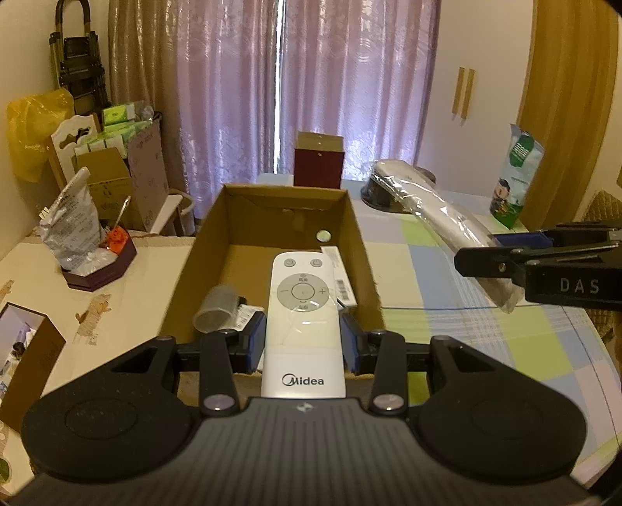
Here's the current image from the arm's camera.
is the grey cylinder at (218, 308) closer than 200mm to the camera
No
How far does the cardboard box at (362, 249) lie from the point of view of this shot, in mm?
Approximately 361mm.
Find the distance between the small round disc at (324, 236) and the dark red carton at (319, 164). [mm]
Straight line: 166mm.
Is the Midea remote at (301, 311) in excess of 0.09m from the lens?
Yes
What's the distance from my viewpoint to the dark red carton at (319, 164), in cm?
The dark red carton at (319, 164) sits about 59.7cm away.
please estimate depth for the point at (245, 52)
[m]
1.256m, roughly.
